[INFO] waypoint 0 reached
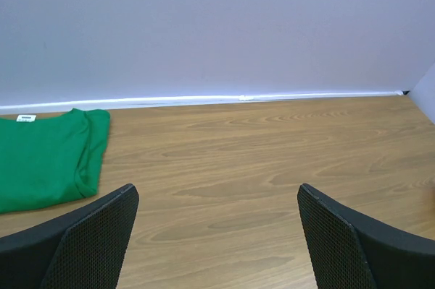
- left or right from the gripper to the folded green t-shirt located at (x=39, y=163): Left.
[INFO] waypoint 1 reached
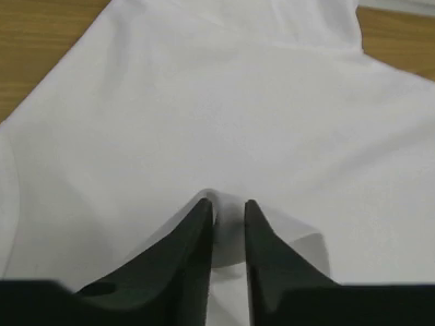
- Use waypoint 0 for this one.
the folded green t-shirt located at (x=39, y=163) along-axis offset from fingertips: 20.9 cm.
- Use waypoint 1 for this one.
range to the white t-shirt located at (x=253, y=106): 30.6 cm.
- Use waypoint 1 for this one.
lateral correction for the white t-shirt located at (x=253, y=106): Right.
